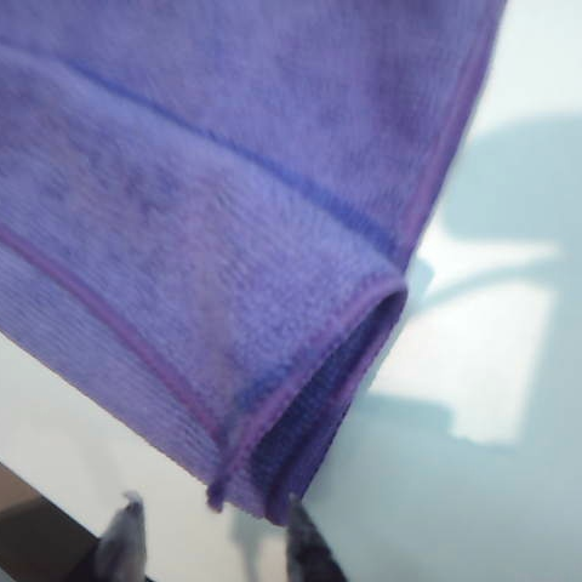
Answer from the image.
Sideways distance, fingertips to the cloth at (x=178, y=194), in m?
Left by 0.017 m
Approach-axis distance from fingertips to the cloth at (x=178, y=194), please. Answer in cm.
7.5 cm
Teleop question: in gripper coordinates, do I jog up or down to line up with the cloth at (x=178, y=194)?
Up
